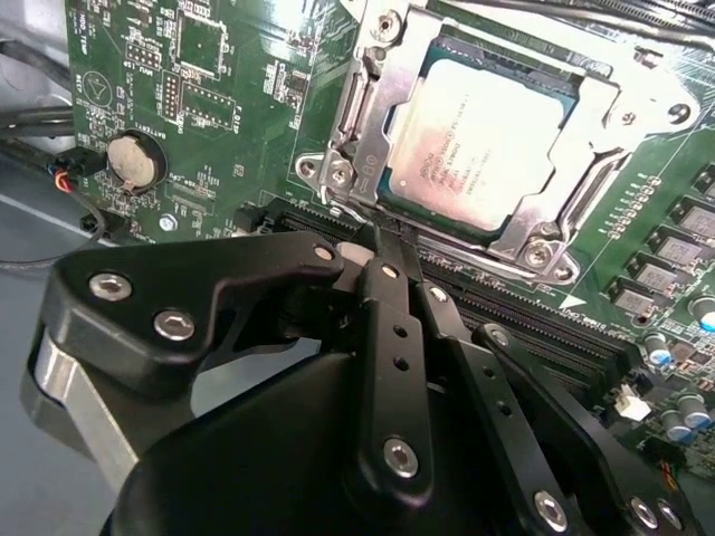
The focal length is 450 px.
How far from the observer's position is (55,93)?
0.186m

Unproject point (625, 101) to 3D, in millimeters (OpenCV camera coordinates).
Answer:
(71, -43, 116)

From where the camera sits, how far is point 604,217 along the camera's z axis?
0.136 meters

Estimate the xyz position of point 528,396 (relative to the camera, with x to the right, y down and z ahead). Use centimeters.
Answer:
(4.1, 3.1, 10.3)

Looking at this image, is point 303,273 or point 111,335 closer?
point 111,335

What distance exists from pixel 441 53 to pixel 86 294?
0.104 metres

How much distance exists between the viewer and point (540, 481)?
0.069 m

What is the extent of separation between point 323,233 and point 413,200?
38 mm

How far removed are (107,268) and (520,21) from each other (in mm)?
113

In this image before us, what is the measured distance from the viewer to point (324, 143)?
0.149 m

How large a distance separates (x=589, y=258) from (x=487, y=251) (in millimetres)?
33

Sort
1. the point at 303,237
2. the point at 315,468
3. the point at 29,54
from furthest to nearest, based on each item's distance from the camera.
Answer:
the point at 29,54 → the point at 303,237 → the point at 315,468

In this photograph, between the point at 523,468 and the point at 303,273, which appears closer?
the point at 523,468

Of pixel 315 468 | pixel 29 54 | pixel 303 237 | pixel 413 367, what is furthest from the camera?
pixel 29 54

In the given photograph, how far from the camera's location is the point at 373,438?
6.3 centimetres

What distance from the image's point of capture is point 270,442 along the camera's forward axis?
6.4cm

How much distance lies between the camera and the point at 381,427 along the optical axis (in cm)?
6.6

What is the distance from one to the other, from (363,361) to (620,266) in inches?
4.18

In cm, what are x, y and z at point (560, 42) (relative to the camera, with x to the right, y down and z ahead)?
(5.3, -5.8, 11.5)

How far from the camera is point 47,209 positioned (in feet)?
0.638

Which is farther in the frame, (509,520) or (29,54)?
(29,54)

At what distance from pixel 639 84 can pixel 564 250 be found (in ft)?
0.173

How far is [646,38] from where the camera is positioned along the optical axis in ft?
0.360
